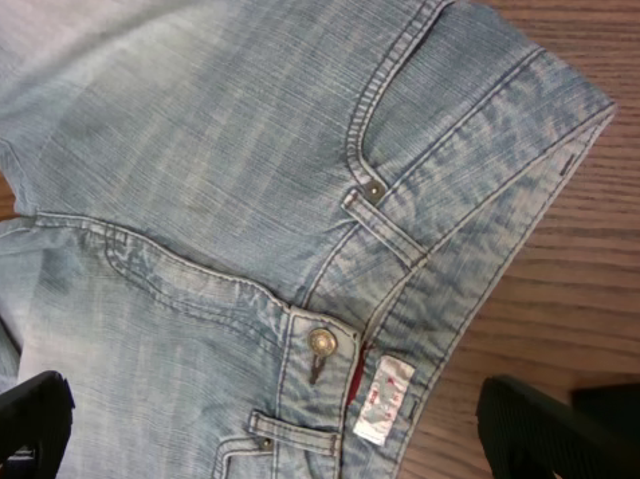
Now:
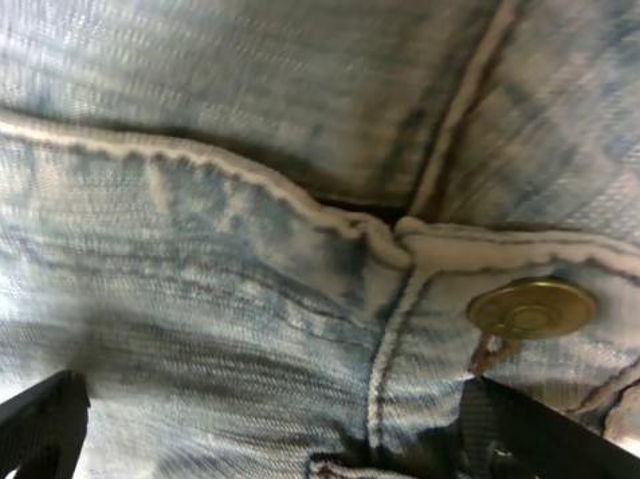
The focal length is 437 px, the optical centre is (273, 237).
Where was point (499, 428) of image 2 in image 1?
on the gripper
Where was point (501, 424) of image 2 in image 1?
on the gripper
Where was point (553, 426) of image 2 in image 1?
on the gripper
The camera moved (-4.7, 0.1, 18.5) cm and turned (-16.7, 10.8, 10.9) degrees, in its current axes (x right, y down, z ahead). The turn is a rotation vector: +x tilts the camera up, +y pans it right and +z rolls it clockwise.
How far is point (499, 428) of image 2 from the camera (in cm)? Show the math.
In image 1: it moves with the camera, so can't triangulate
Depth ≈ 7.9 cm
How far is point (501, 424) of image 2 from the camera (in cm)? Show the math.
In image 1: it moves with the camera, so can't triangulate
Depth ≈ 7.9 cm
